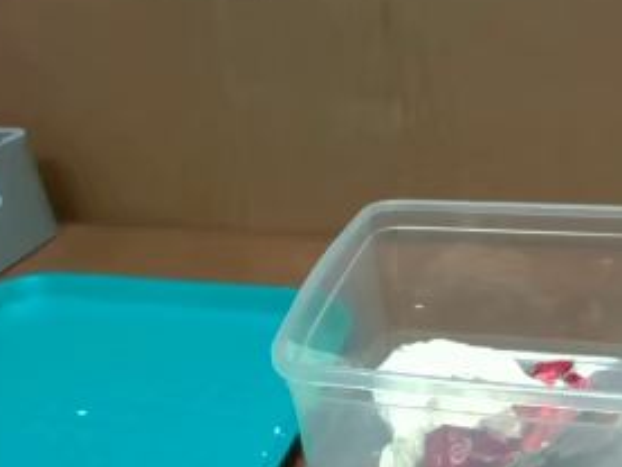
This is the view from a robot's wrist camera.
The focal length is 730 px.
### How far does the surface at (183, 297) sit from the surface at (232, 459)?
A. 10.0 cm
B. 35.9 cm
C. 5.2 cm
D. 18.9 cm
D. 18.9 cm

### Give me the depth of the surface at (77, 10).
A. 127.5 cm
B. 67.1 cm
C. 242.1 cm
B. 67.1 cm

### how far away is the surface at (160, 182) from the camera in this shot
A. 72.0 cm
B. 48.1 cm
A. 72.0 cm

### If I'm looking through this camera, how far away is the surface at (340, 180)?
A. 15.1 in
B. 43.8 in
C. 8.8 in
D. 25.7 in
D. 25.7 in

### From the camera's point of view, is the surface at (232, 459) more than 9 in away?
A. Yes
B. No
A. Yes

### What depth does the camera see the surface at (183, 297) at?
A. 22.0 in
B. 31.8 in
A. 22.0 in

